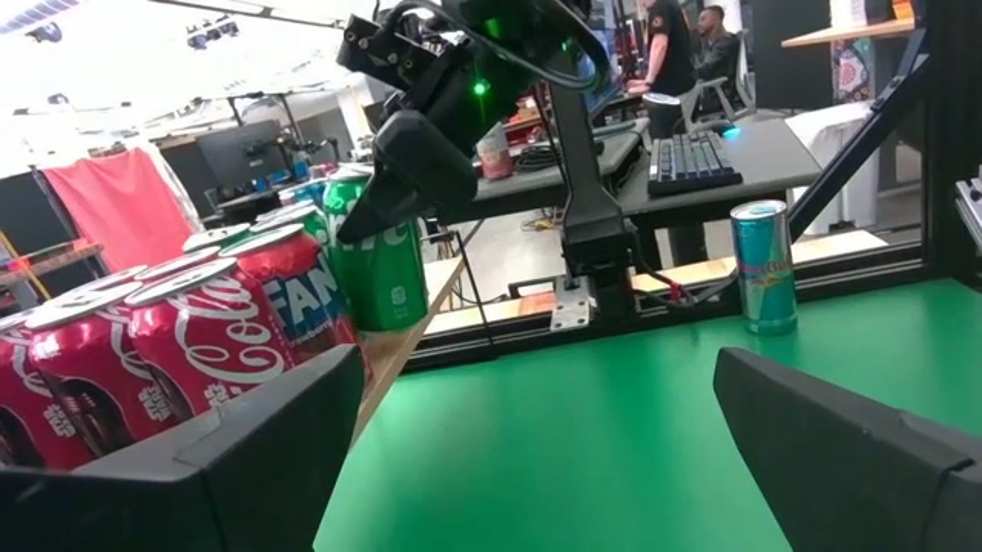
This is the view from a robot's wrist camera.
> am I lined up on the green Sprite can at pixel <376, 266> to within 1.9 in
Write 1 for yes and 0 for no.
0
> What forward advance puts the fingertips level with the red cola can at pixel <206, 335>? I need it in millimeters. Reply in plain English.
Measured along the approach axis, the fingertips are short of the red cola can at pixel <206, 335> by 114 mm.
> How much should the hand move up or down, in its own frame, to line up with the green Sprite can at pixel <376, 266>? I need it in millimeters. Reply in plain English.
The up/down offset of the green Sprite can at pixel <376, 266> from the tool axis, in the tool frame, is 57 mm down.
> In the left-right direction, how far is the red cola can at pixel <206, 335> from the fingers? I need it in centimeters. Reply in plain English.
The TCP must translate sideways to align with the red cola can at pixel <206, 335>, by 14.8 cm left.
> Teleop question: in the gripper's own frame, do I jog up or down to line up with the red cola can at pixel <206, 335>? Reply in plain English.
For pointing at the red cola can at pixel <206, 335>, the required vertical shift in the gripper's frame is down.
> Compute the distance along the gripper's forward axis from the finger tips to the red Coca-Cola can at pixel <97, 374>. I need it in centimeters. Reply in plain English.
Along where the gripper points, the separation between its tips and the red Coca-Cola can at pixel <97, 374> is 12.4 cm.
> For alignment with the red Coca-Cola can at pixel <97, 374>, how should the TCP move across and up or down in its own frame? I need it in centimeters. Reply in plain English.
The alignment correction needed for the red Coca-Cola can at pixel <97, 374> in the gripper frame is 21.6 cm left and 7.7 cm down.
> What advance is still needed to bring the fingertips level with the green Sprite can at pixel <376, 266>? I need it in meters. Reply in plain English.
The approach depth from the fingertips to the green Sprite can at pixel <376, 266> is about 0.243 m.
